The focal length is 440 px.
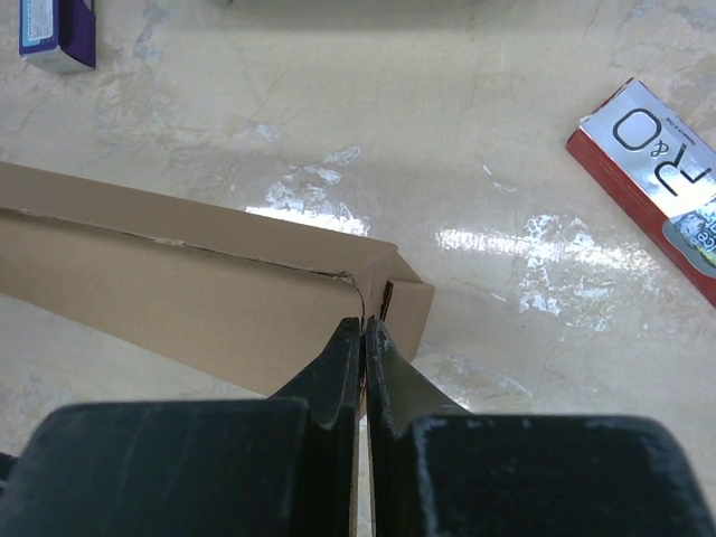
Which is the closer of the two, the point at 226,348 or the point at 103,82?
the point at 226,348

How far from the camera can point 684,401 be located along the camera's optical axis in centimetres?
30.4

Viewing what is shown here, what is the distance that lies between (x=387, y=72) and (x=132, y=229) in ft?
0.83

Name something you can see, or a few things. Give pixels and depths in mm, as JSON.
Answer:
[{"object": "paper box", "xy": [191, 291], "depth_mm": 194}, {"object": "red carton", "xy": [660, 185], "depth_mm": 274}]

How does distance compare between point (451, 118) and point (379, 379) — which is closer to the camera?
point (379, 379)

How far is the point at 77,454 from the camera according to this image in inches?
1.24

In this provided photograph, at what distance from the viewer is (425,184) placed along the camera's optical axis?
1.153ft

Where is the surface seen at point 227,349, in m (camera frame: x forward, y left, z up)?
(0.194, 0.062, -0.033)

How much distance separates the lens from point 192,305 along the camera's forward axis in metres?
0.20

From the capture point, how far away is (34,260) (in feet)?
0.72

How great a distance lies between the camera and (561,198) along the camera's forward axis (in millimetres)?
327

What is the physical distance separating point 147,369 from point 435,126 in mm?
339

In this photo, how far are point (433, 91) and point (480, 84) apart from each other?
0.04m

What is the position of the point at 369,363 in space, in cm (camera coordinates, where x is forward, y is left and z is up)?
(10.3, -0.1, -2.1)

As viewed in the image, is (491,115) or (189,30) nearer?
(491,115)

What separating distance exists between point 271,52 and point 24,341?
0.38 metres

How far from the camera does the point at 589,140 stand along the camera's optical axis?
0.29m

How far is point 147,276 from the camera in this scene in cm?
19.9
